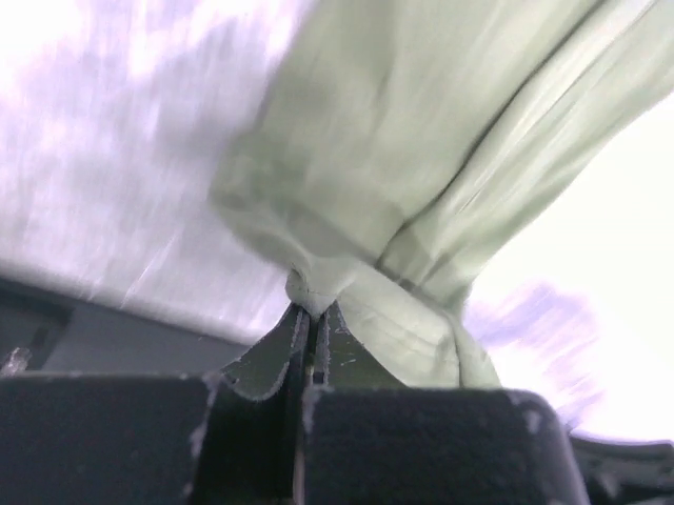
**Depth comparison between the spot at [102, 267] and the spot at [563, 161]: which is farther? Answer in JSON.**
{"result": "spot at [563, 161]"}

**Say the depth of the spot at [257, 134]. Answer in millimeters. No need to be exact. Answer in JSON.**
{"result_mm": 204}

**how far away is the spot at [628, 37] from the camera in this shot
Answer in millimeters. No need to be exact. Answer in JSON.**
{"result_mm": 232}

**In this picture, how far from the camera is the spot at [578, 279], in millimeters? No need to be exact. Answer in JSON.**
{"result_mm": 362}

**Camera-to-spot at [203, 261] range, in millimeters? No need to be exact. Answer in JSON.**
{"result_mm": 238}

